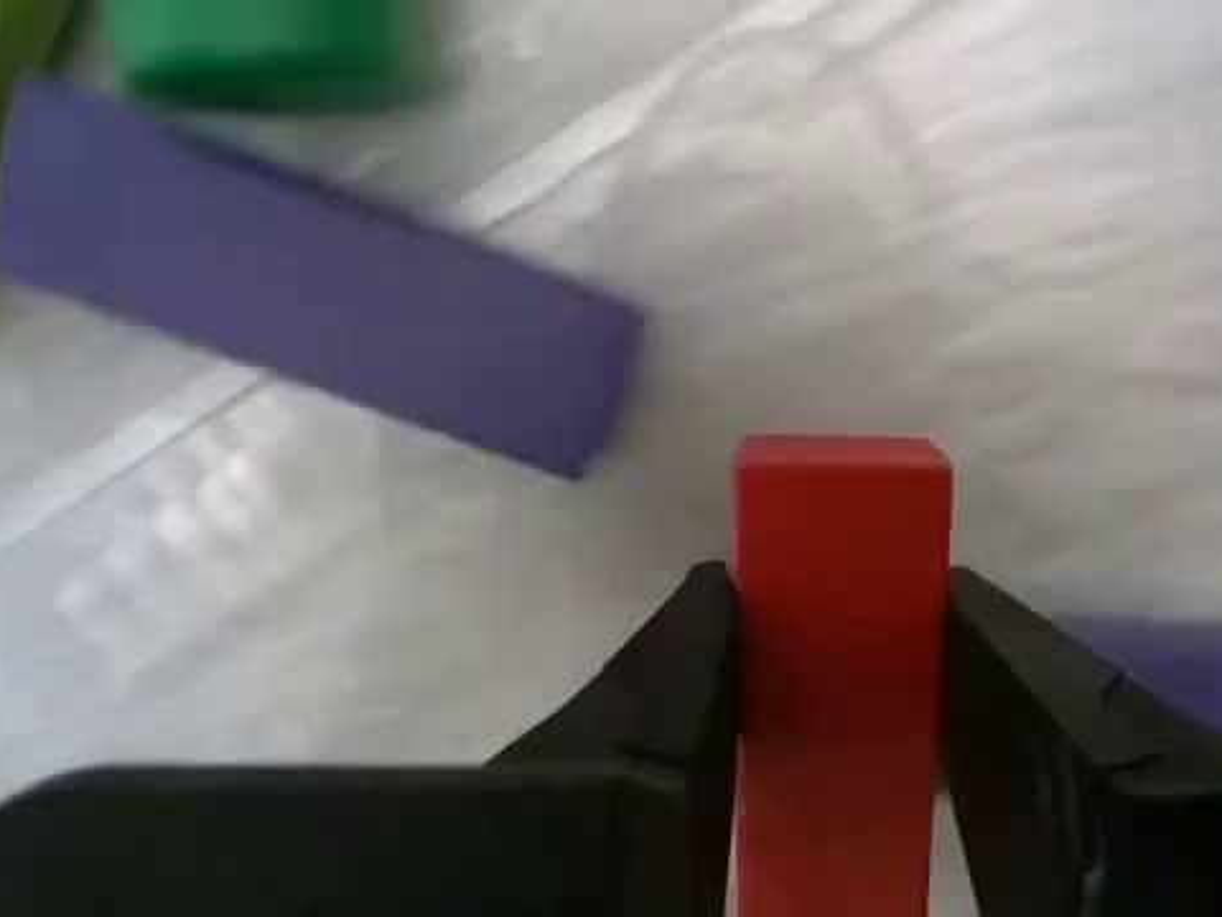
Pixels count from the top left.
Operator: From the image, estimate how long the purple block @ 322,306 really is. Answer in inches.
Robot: 3.0
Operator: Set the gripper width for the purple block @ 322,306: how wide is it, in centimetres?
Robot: 2.3
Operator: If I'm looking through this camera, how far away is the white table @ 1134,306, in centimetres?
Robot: 12.1
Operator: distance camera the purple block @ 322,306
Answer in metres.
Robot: 0.100
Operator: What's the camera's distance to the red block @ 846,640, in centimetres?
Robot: 9.0
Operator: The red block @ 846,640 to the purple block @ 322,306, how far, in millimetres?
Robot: 74
